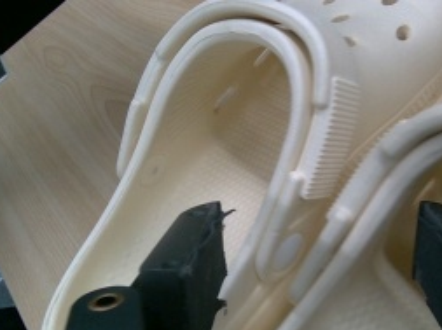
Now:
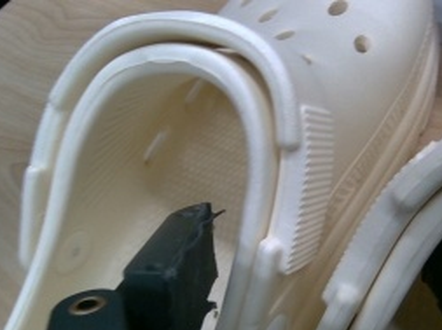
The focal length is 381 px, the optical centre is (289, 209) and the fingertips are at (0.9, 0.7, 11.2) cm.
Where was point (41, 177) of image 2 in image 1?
[140, 108]
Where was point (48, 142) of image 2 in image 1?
[149, 82]
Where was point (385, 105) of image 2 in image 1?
[413, 86]
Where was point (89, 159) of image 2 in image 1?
[175, 100]
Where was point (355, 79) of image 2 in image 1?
[391, 61]
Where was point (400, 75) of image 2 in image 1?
[433, 63]
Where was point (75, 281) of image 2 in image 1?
[152, 193]
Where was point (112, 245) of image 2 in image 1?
[181, 171]
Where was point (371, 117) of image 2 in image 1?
[398, 95]
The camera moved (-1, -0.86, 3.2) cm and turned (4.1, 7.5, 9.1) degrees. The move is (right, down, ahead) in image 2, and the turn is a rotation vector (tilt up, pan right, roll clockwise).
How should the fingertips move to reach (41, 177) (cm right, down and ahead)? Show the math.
Same point in image 1: (140, 108)
Lens distortion: small
Without the rotation = (140, 108) rotated by (-4.1, -7.5, -9.1) degrees = (69, 161)
Shift in x = 69 - 41 = 28 px
Pixels from centre = 69 - 289 = -220 px
Depth = (focal length * move right - pixels from centre * move ahead) / shift = (381 * (-1) - (-220) * 3.2) / 28 = (-381 - (-704)) / 28 = 323 / 28 = 11.5 cm
Right of the camera = (x - centre x) * depth / focal length = (41 - 289) * 11.5 / 381 = -7.5 cm
Down from the camera = (y - centre y) * depth / focal length = (177 - 209) * 11.5 / 381 = -1.0 cm
From the fingertips = (right, down, depth) - fingertips = (-7.5, -1.0, 11.5) - (0.9, 0.7, 11.2) = (-8.4, -1.7, 0.3) cm
Between the fingers? no
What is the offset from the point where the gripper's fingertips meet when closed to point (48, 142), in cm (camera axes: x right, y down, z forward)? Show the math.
Same point in image 1: (149, 82)
Lens distortion: small, but the parallax is too slight for a reliable depth
Depth by eye: about 11.9 cm
Right of the camera = (x - centre x) * depth / focal length = (48 - 289) * 11.9 / 381 = -7.5 cm
Down from the camera = (y - centre y) * depth / focal length = (142 - 209) * 11.9 / 381 = -2.1 cm
From the fingertips = (right, down, depth) - fingertips = (-7.5, -2.1, 11.9) - (0.9, 0.7, 11.2) = (-8.4, -2.8, 0.7) cm
Between the fingers? no
